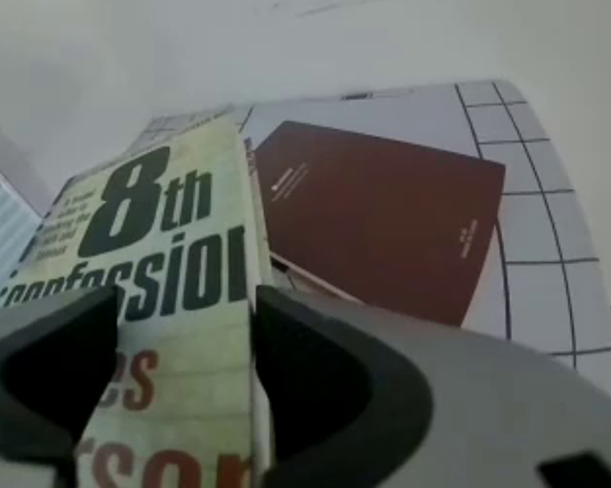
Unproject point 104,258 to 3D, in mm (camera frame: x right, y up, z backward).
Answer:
(-85, -11, -111)

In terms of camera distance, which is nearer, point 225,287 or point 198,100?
point 225,287

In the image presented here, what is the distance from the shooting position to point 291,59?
0.37m

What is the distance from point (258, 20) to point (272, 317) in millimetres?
390

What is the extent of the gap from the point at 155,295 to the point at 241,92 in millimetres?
413

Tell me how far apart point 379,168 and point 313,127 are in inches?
3.91

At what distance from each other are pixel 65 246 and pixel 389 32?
0.41 metres

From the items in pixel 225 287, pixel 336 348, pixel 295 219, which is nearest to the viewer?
pixel 336 348

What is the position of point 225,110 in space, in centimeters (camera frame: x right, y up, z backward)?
(-12.3, 21.9, -44.4)

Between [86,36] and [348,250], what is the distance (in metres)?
0.50

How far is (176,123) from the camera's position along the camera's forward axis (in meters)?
0.46

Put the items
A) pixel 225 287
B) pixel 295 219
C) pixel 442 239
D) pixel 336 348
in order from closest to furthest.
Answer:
pixel 336 348 → pixel 225 287 → pixel 442 239 → pixel 295 219

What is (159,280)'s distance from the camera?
10.4cm

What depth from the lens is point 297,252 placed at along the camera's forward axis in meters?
0.24

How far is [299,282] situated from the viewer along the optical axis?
260 mm

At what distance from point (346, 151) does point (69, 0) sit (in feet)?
1.60

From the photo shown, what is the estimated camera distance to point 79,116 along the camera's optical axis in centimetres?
33.3

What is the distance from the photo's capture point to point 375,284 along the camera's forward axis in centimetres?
21.6

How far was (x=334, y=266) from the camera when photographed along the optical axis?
22.9cm

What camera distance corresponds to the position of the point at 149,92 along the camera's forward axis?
0.43m

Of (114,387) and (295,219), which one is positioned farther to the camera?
(295,219)

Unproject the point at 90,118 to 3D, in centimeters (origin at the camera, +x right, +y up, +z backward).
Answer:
(-33.8, 19.1, -35.5)

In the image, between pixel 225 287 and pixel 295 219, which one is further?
pixel 295 219
